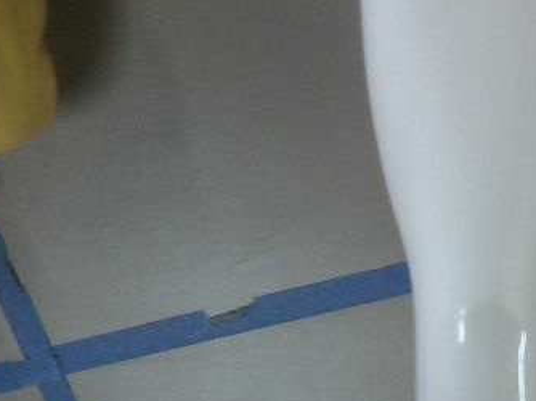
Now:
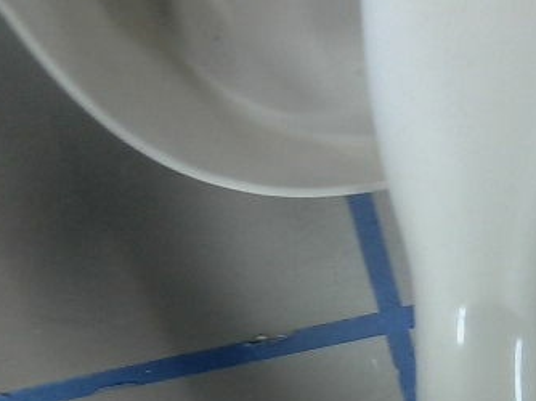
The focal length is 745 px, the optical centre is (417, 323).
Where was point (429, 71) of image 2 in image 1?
moved
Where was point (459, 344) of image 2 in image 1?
moved
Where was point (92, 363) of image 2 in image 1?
out of view
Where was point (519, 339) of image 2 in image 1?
moved
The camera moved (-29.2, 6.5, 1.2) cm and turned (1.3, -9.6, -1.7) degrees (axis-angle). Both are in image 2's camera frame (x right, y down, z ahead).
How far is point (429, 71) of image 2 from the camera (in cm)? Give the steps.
Same point in image 1: it moved, so can't triangulate
Depth ≈ 11.1 cm
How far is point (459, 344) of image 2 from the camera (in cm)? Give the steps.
Same point in image 1: it moved, so can't triangulate
Depth ≈ 12.2 cm
